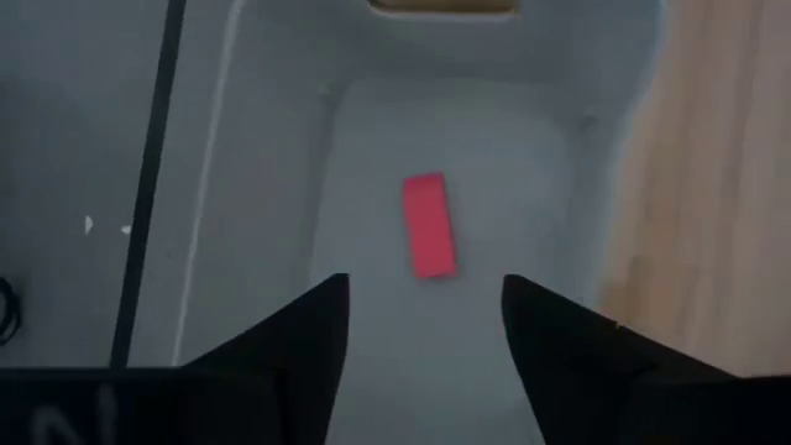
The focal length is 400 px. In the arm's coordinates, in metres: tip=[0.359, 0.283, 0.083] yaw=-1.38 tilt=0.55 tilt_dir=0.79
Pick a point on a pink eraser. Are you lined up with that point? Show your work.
Pink eraser: pixel (433, 255)
Going straight down, the gripper lands at: (479, 282)
Error right in the image ≈ -0.019 m
Error up in the image ≈ 0.013 m
Image right, in the arm's axes = (cos(yaw), sin(yaw)) = (cos(-1.38), sin(-1.38)) = (0.190, -0.982)
Image up, in the arm's axes = (-sin(yaw), cos(yaw)) = (0.982, 0.190)
Move = error right × image right + error up × image up = -0.019 × (0.190, -0.982) + 0.013 × (0.982, 0.190) = (0.009, 0.021) m
New position = tip + move = (0.359, 0.283) + (0.009, 0.021) = (0.368, 0.304) m
Distance to move = √(0.009² + 0.021²) = 0.023 m
Lined up (within 0.02 m)? 0.023 ≥ 0.02, so no
